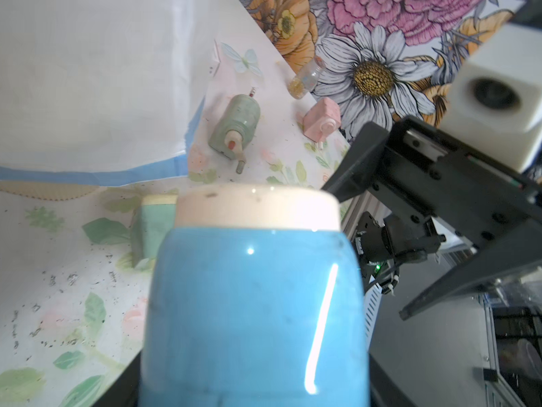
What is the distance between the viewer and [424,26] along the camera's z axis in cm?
52.9

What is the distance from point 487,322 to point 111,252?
40.53 inches

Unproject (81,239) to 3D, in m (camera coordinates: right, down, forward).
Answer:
(-0.219, 0.039, 0.249)

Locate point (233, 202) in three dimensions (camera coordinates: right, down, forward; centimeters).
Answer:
(-0.9, 0.0, 5.4)

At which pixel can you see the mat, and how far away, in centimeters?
(42, 316), 21.1 centimeters

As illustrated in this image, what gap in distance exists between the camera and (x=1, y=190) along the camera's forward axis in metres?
0.22

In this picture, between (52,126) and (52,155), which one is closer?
(52,126)

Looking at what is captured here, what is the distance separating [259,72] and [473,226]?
548mm

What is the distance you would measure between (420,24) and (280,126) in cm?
37.9

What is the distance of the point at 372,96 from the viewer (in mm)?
652

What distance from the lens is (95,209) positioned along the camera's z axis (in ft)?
0.87

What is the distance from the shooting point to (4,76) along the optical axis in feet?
0.32

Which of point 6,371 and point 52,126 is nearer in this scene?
point 52,126

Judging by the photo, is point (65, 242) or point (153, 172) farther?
point (65, 242)

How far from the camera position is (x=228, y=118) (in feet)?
1.13

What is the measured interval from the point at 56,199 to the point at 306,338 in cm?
32.1

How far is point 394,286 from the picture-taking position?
0.54 meters

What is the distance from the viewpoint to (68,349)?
0.704 feet
